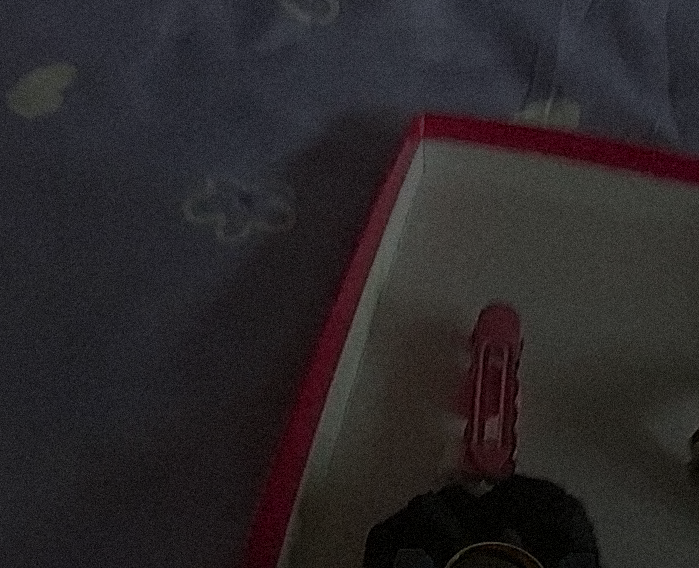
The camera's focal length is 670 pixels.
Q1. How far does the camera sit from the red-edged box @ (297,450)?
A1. ~16.2 cm

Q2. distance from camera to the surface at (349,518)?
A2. ~16.7 cm

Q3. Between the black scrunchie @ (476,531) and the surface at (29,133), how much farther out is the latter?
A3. ~12.8 cm

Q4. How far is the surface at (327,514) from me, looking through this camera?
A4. ~16.8 cm

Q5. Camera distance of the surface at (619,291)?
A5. ~22.2 cm

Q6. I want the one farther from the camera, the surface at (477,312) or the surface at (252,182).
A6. the surface at (252,182)

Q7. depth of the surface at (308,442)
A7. ~16.6 cm

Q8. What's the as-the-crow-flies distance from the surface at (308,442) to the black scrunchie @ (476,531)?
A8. ~4.8 cm

